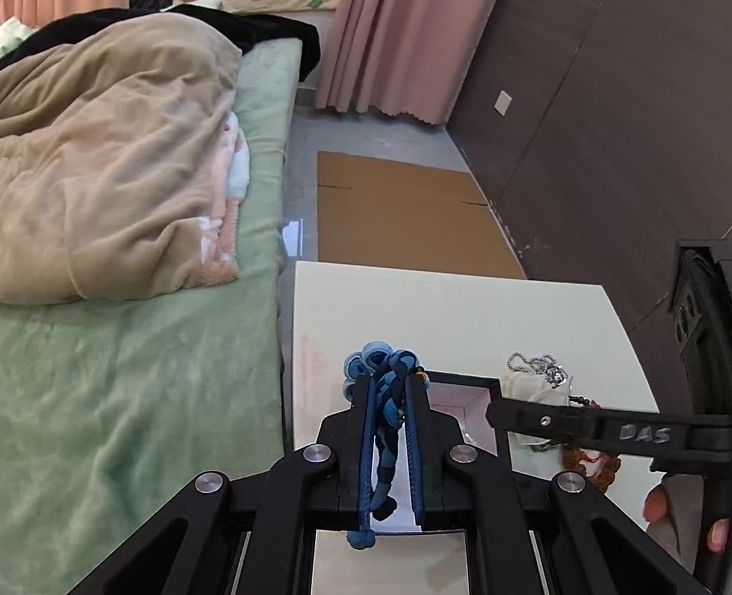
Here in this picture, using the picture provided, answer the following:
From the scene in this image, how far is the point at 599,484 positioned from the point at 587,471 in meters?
0.022

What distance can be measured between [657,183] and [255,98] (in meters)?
0.936

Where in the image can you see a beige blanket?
(87, 171)

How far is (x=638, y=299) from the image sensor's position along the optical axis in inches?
26.62

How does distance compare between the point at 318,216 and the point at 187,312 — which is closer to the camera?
the point at 187,312

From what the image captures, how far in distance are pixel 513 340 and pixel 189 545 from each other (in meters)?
0.367

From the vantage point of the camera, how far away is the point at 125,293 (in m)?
0.270

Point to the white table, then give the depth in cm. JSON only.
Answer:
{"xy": [442, 308], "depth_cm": 36.4}

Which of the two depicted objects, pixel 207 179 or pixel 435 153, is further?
pixel 435 153

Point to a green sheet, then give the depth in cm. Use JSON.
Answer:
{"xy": [99, 383], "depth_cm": 23.1}

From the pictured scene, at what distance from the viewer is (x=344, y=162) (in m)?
1.313

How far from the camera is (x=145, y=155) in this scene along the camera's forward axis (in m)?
0.322

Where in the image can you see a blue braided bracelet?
(385, 434)

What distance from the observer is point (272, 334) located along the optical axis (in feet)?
1.033

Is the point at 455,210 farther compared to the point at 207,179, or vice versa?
the point at 455,210

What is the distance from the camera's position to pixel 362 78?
54.44 inches

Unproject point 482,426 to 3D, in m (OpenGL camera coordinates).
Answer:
(0.092, -0.103, -0.257)

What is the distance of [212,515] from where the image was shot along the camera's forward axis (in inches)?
2.18

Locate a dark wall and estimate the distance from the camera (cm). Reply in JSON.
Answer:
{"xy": [642, 126], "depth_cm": 61.4}

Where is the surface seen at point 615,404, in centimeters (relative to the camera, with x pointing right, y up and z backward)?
(29.4, -13.0, -32.7)

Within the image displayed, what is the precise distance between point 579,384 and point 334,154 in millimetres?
1266

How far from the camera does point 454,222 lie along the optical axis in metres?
1.221
